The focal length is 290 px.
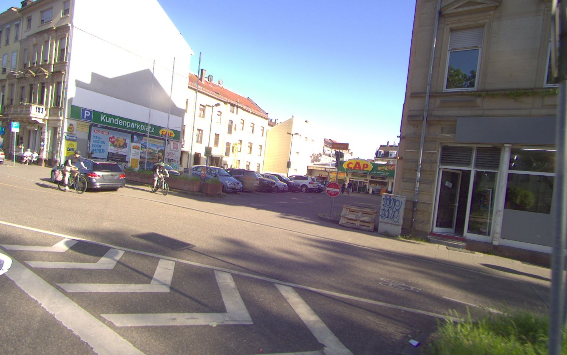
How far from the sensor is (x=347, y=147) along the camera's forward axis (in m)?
12.8

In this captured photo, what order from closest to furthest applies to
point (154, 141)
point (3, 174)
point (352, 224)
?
point (352, 224), point (3, 174), point (154, 141)

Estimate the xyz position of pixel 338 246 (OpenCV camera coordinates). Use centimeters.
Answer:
(154, 167, 831)

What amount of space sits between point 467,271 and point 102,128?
28.8m

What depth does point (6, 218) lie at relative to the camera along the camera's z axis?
644 centimetres

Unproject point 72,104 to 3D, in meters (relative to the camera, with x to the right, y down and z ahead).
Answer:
(-17.41, -6.39, 23.92)

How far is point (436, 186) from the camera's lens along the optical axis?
10030mm

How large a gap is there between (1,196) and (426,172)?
13.9 m

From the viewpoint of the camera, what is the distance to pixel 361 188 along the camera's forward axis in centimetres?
5643

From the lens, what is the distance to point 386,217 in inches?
407

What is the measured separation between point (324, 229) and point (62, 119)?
24.5 m

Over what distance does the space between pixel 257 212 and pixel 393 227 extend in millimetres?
5761

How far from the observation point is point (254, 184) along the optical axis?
21.7 metres

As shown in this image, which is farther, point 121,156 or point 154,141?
point 154,141

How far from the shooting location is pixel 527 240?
29.3 feet

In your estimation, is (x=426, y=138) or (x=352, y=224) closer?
(x=426, y=138)

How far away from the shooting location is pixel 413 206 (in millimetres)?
10269

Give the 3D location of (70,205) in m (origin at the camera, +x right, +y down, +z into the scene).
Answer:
(-6.86, 0.62, 9.32)

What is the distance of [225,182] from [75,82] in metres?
16.3

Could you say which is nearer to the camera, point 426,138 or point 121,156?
point 426,138

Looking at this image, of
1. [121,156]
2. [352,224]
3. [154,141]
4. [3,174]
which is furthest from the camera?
[154,141]

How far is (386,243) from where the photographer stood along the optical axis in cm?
927

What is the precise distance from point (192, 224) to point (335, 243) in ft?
14.2
